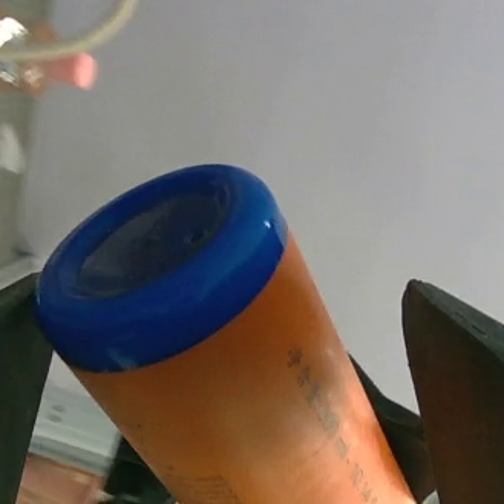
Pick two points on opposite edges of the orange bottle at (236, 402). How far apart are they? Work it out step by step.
Physical span ≈ 4.8 cm
Endpoints: (136, 449), (345, 352)
Span in the image = √((345 − 136)² + (449 − 352)²) = 230 px
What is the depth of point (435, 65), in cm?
76.9
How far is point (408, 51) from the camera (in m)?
0.773
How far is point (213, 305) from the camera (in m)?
0.100
